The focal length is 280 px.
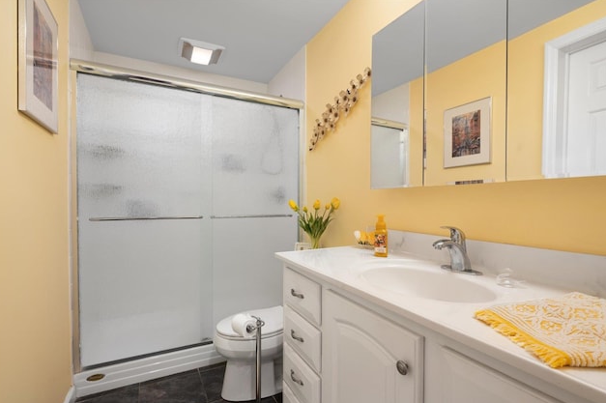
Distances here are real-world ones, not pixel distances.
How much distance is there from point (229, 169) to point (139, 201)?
62cm

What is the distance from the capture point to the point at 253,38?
6.94ft

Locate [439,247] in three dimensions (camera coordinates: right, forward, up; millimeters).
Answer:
(487, 1006, -166)

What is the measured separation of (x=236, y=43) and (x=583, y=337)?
2.47 metres

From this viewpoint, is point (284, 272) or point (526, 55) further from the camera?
point (284, 272)

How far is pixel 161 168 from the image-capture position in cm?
183

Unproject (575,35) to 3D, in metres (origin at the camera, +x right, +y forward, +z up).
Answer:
(0.76, 0.79, 0.46)

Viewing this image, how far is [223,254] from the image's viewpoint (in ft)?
6.64

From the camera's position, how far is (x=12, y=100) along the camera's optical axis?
0.86 m

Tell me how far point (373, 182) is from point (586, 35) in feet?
2.97

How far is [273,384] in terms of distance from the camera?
1.61m

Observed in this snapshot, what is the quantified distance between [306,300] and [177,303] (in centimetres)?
118

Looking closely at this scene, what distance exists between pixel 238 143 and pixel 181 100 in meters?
0.47

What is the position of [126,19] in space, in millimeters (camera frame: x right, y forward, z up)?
(-1202, 1887, 1233)

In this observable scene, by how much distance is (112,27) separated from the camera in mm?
1967

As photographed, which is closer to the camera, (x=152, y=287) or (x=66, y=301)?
(x=66, y=301)

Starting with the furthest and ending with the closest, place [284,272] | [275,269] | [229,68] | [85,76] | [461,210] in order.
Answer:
[229,68], [275,269], [85,76], [284,272], [461,210]

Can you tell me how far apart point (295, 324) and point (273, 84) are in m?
2.41

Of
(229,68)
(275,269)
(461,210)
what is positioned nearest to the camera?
(461,210)

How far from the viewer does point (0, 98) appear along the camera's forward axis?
0.79 meters

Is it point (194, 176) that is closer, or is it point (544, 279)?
point (544, 279)

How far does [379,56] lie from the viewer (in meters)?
1.45

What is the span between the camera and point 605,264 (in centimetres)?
74
